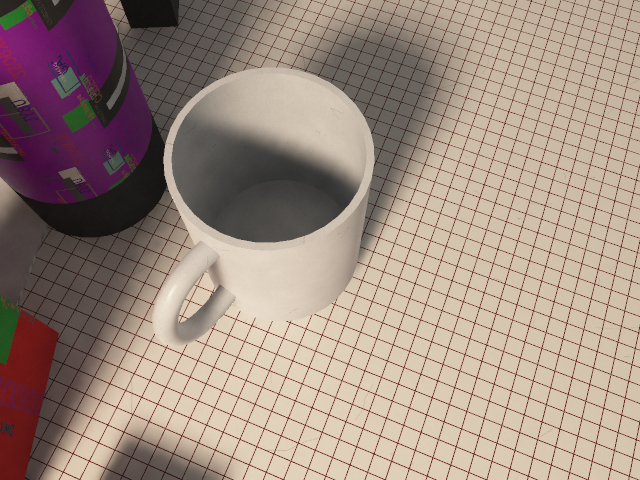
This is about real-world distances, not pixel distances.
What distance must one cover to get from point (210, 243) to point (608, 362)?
201 mm

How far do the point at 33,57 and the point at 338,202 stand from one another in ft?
0.537

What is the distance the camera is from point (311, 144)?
0.292 meters

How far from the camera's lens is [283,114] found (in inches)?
10.84

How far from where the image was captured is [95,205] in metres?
0.291

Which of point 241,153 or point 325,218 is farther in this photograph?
point 325,218

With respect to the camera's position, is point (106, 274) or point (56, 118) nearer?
point (56, 118)

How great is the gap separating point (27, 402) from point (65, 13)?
6.59 inches

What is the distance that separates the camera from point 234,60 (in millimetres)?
367

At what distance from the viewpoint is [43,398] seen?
28.8cm

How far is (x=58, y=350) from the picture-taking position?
0.300m

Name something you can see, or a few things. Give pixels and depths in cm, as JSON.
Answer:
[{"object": "mug", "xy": [265, 189], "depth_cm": 33.0}]

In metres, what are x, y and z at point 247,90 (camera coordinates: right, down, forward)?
(-0.030, -0.062, 0.257)

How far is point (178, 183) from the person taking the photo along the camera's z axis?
24.2cm

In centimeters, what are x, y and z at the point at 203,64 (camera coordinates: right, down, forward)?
(-6.9, -10.3, 36.6)

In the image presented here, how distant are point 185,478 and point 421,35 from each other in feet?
0.912

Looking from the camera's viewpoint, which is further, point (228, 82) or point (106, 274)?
point (106, 274)

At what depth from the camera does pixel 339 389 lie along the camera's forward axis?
0.962 feet
